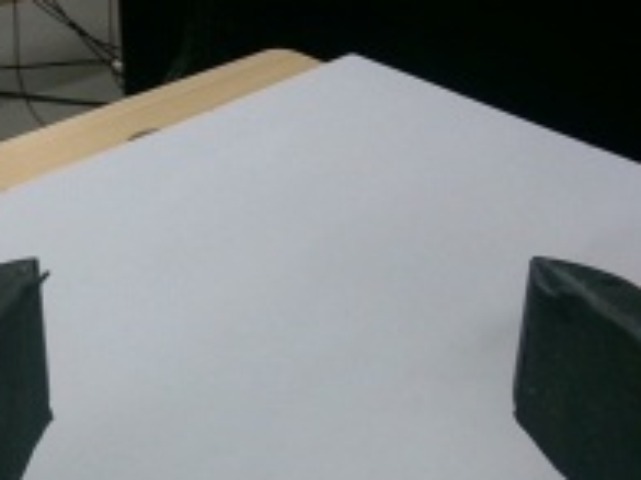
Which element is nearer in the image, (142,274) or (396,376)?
(396,376)

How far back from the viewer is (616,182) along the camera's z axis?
58.9 centimetres

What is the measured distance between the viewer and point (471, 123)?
0.653 m

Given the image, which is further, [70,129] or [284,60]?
[284,60]

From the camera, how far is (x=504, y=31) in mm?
1112

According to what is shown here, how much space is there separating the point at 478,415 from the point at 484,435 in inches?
0.49

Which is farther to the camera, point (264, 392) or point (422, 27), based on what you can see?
point (422, 27)

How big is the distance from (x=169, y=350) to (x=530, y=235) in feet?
0.884

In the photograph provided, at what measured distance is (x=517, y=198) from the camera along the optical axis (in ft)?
1.816

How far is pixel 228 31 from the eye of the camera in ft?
4.955

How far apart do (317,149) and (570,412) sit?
0.499 metres

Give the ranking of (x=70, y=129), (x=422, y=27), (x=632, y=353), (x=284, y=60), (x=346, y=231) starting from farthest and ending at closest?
1. (x=422, y=27)
2. (x=284, y=60)
3. (x=70, y=129)
4. (x=346, y=231)
5. (x=632, y=353)

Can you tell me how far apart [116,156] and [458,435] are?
1.076 ft

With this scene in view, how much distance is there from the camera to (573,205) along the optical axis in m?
0.553

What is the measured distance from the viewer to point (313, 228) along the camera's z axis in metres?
0.491

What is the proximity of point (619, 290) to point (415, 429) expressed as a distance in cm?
28.2

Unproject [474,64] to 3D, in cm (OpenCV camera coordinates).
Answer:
(23.7, -27.6, 116.4)

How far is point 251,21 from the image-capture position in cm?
149.9

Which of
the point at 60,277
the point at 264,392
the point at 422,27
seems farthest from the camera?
the point at 422,27

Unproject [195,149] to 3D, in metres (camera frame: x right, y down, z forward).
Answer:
(-0.100, -0.072, 0.559)

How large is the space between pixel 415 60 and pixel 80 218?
34.97 inches

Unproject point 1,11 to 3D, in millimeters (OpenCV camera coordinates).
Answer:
(-1130, -812, 2412)

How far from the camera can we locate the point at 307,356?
38.9 cm
